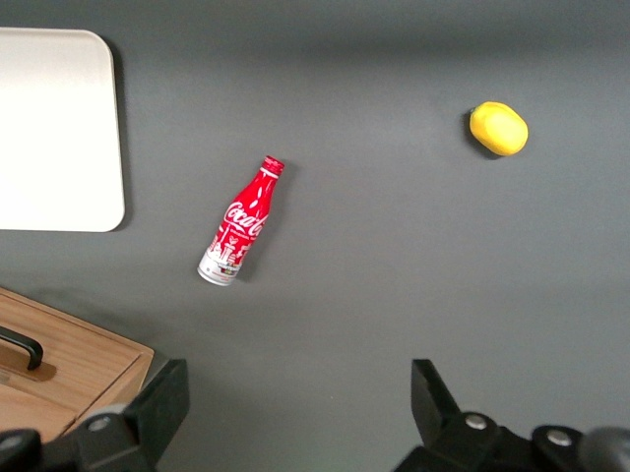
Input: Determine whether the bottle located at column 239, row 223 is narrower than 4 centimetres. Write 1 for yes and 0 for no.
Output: 0
